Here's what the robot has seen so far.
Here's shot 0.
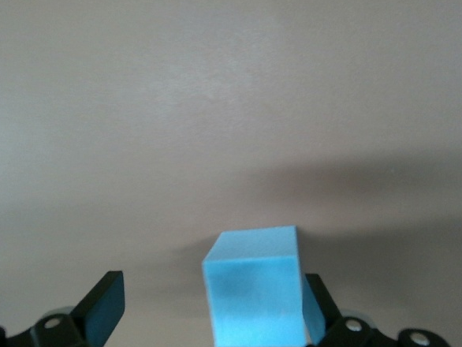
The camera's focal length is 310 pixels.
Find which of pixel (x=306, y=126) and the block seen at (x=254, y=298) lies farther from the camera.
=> Pixel (x=306, y=126).
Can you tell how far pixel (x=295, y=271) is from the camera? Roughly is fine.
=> About 175 mm.
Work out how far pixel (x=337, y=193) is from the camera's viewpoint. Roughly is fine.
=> About 228 mm.
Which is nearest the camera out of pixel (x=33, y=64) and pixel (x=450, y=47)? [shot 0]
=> Pixel (x=450, y=47).
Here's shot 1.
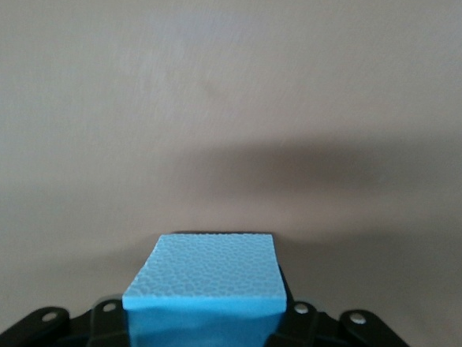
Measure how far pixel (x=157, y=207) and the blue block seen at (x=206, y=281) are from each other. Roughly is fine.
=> About 63 mm.
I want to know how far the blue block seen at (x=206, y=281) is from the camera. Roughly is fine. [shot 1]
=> About 120 mm.
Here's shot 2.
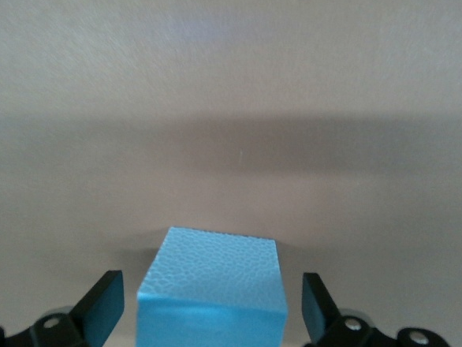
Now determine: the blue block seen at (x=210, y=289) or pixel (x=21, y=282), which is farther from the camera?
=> Pixel (x=21, y=282).
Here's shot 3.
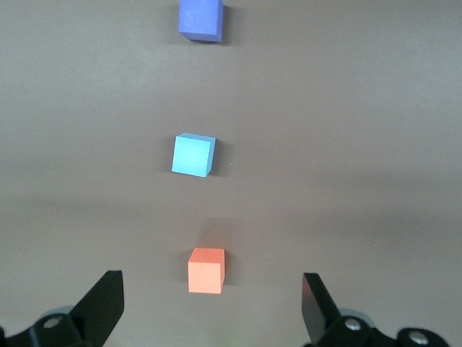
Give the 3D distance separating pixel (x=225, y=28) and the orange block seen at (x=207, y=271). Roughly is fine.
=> About 434 mm.
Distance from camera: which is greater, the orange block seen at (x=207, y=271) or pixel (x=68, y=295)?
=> Pixel (x=68, y=295).
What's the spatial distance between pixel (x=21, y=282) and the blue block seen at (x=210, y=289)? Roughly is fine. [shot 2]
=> About 129 mm.
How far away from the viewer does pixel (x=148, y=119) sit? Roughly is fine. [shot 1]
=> About 162 mm.
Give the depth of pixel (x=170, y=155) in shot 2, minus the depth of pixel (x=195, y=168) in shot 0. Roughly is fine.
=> -82 mm.
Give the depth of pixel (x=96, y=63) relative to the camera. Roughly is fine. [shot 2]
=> About 150 mm.
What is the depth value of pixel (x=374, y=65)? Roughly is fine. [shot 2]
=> About 147 mm.
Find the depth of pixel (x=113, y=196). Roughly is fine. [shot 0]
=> About 254 mm.
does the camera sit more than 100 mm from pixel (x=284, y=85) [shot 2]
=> Yes.
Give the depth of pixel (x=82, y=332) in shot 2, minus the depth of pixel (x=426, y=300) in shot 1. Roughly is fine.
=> -54 mm.
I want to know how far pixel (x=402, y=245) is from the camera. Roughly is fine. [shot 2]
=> About 172 mm.
